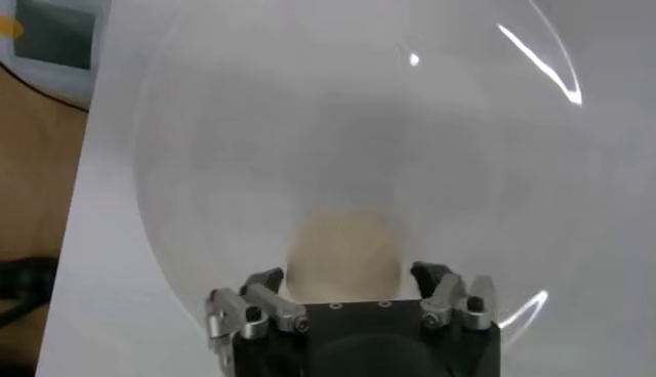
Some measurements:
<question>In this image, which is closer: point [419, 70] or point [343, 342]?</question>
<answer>point [343, 342]</answer>
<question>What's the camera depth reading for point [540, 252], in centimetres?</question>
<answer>25.3 centimeters</answer>
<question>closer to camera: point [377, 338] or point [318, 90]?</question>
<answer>point [377, 338]</answer>
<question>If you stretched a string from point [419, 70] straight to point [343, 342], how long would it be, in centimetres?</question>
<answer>19.6 centimeters</answer>
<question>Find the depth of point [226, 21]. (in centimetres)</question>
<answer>22.3 centimeters</answer>
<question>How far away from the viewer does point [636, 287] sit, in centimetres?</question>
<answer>26.0 centimeters</answer>
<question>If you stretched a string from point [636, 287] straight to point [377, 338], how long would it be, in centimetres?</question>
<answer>25.0 centimeters</answer>
